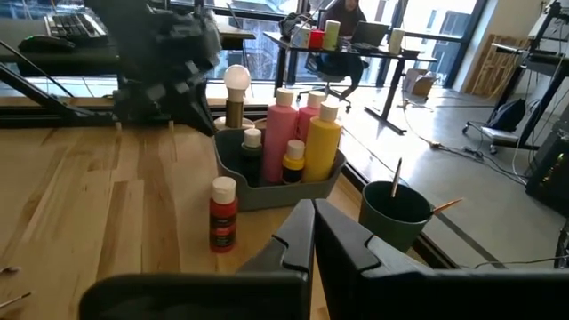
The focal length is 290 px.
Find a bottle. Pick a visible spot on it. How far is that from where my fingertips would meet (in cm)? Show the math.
Where the fingertips would meet: at (318, 208), depth ≈ 10.9 cm
Bottle: at (324, 130), depth ≈ 42.5 cm
Forward = object depth - fingertip depth = 42.5 - 10.9 = 31.6 cm
Right of the fingertips ≈ 4.0 cm
Down from the fingertips ≈ -6.2 cm
Straight-line distance = sqrt(forward^2 + right^2 + down^2) = sqrt(31.6^2 + 4.0^2 + (-6.2)^2) = 32.4 cm
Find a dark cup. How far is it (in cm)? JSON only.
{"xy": [388, 221], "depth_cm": 31.4}
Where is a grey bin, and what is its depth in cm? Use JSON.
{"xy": [269, 196], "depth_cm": 43.5}
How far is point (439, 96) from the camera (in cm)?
463.7
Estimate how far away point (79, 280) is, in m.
0.311
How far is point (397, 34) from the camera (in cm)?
257.6
